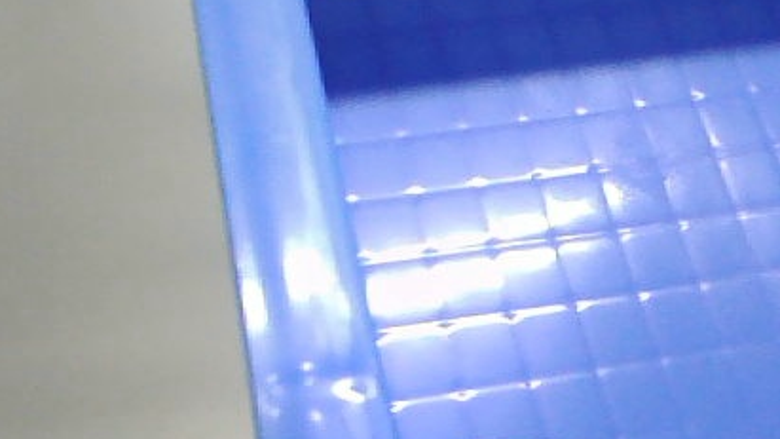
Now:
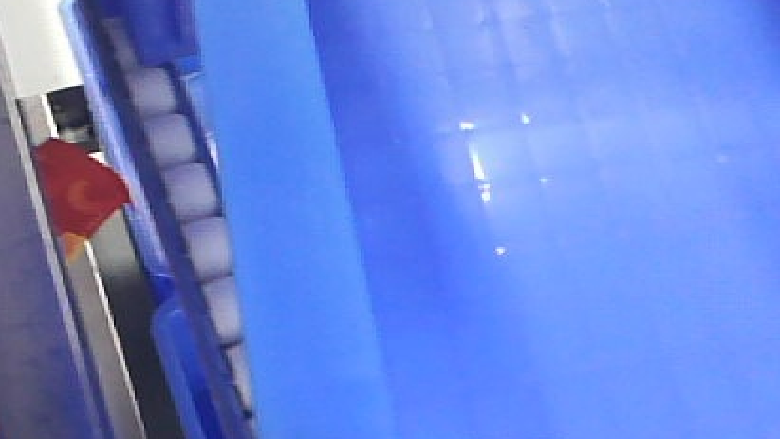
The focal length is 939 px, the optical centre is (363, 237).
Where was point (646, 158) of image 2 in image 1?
[659, 161]
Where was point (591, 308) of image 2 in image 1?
[604, 313]
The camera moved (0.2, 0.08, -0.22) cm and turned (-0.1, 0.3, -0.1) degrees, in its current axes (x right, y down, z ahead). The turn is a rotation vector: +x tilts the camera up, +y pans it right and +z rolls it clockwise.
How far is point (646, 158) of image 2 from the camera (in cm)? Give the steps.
Same point in image 1: (659, 161)
Lens distortion: small
Without the rotation = (659, 161) rotated by (0.1, -0.3, 0.1) degrees = (654, 160)
Parallax in x = 654 - 646 = 8 px, too small to triangulate
Depth by eye ≈ 30.9 cm
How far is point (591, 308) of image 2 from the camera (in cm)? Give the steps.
Same point in image 1: (604, 313)
Lens distortion: small
Without the rotation = (604, 313) rotated by (0.1, -0.3, 0.1) degrees = (599, 312)
Parallax in x = 599 - 591 = 8 px, too small to triangulate
Depth by eye ≈ 28.5 cm
